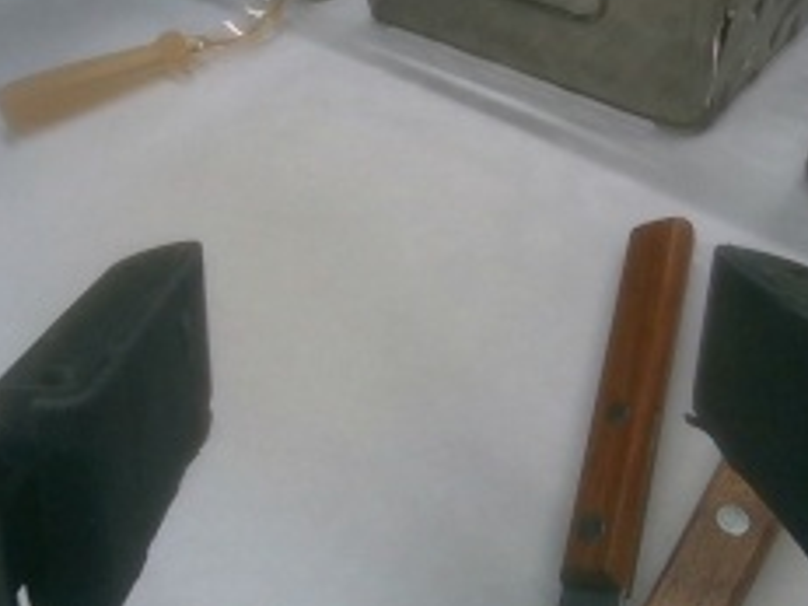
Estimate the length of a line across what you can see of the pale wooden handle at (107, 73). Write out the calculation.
Physical size: about 8.2 cm
Edges: (0, 115), (190, 42)
Size in pixels = sqrt((190 - 0)^2 + (115 - 42)^2) = 204 px
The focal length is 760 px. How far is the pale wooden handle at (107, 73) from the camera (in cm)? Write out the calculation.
Distance from the camera = focal length * physical size / size in pixels = 760 * 8.2 / 204 = 30.5 cm
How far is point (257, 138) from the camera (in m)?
0.278
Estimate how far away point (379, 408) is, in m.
0.191
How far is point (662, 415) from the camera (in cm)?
17.6
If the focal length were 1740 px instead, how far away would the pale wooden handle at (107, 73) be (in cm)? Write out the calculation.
Distance from the camera = focal length * physical size / size in pixels = 1740 * 8.2 / 204 = 69.9 cm
